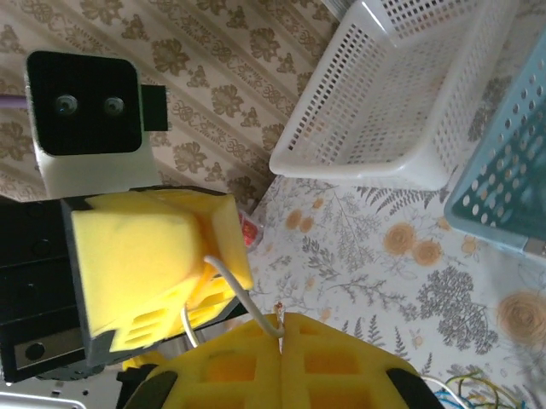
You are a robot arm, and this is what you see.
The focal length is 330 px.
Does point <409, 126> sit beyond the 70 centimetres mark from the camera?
no
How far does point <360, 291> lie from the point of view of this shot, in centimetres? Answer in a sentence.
The distance between the lens and point <360, 291> is 39.3 centimetres.
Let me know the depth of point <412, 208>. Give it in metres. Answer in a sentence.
Along the camera's viewing axis, point <412, 208> is 0.394 metres out.
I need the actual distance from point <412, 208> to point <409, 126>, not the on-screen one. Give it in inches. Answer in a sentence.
As the crow flies, point <412, 208> to point <409, 126> is 5.2 inches.
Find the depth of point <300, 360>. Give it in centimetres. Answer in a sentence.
Point <300, 360> lies at roughly 6.7 centimetres from the camera.
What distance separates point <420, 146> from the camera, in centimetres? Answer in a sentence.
Point <420, 146> sits 29.0 centimetres from the camera.
